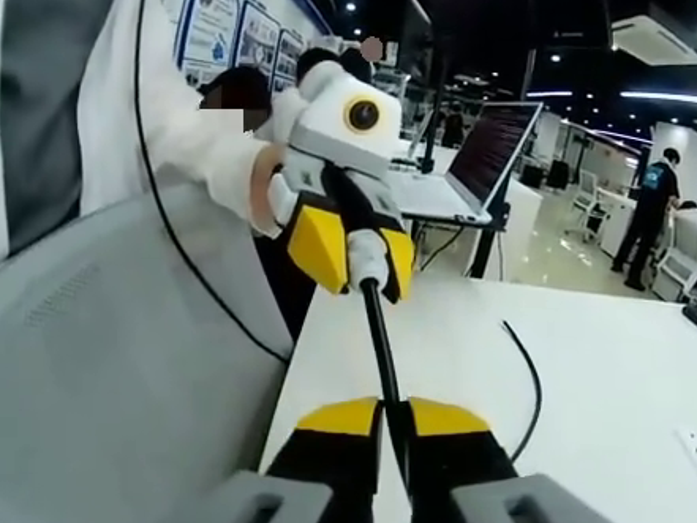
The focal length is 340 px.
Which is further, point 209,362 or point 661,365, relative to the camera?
point 661,365

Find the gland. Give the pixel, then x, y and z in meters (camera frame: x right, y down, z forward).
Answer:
(367, 255), at (0.009, -0.003, 0.160)

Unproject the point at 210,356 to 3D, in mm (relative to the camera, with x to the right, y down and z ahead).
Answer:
(-139, 94, 304)

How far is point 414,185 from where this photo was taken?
29.96 inches

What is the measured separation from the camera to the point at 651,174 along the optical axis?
217.0 cm

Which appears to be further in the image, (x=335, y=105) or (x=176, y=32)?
(x=176, y=32)

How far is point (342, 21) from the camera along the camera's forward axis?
391.9 cm

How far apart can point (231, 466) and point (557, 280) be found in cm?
285.1

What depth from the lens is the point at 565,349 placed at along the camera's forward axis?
46.6cm

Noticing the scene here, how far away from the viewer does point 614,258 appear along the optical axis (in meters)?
2.805

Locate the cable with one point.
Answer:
[380, 345]

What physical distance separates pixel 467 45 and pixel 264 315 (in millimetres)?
749

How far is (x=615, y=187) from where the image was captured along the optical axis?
3946mm

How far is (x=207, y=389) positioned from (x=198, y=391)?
13mm

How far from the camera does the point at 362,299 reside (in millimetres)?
565

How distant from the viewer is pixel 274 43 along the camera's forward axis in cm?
278.5

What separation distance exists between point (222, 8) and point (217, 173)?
2345 mm

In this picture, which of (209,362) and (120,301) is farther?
(209,362)

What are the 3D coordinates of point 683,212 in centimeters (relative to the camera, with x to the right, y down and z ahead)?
(248.3, -35.6, 152.0)
